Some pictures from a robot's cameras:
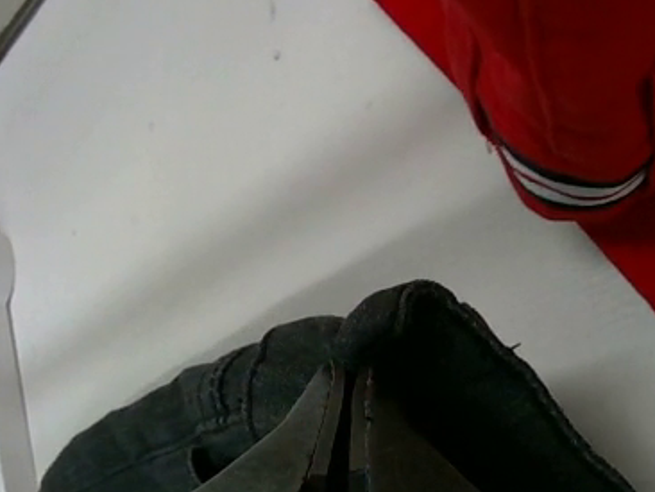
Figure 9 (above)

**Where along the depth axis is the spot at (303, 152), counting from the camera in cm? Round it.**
Roughly 28 cm.

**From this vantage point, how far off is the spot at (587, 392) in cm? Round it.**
Roughly 19 cm.

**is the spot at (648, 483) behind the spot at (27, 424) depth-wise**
No.

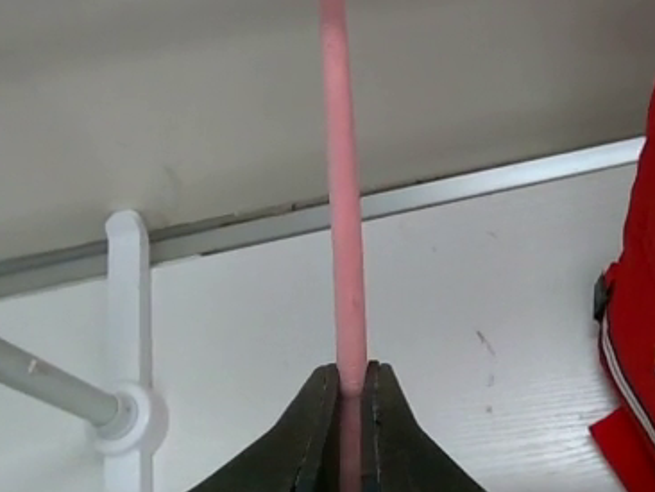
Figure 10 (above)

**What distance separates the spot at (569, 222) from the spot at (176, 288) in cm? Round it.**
Roughly 33 cm.

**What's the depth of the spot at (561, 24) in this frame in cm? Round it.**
Roughly 47 cm.

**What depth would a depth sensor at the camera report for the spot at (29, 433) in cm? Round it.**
Roughly 59 cm.

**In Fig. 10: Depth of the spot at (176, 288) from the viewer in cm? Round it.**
Roughly 61 cm.

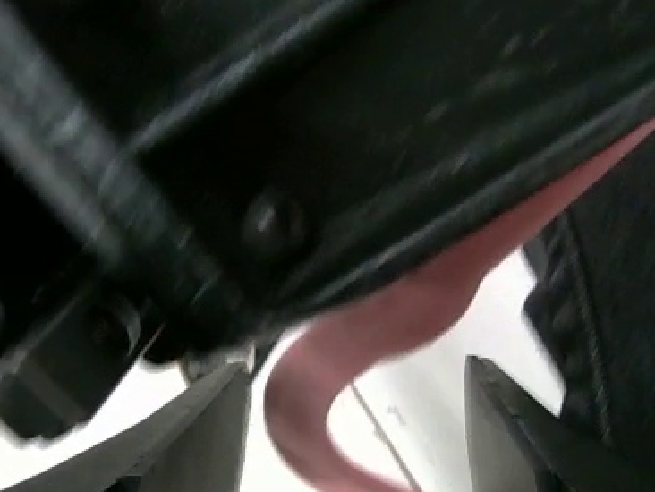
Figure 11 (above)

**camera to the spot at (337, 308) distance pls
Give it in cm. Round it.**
Roughly 8 cm.

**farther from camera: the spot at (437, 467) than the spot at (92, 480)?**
Yes.

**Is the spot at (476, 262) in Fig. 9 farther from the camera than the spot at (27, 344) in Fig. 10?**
No.

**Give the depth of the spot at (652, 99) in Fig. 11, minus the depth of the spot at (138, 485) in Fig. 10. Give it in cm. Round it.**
-45 cm.

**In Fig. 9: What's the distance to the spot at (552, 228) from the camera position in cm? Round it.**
Roughly 20 cm.

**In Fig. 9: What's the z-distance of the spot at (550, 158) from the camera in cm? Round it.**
Roughly 13 cm.

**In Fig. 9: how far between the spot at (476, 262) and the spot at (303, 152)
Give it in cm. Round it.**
Roughly 9 cm.

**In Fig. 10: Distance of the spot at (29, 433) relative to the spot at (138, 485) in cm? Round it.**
Roughly 13 cm.

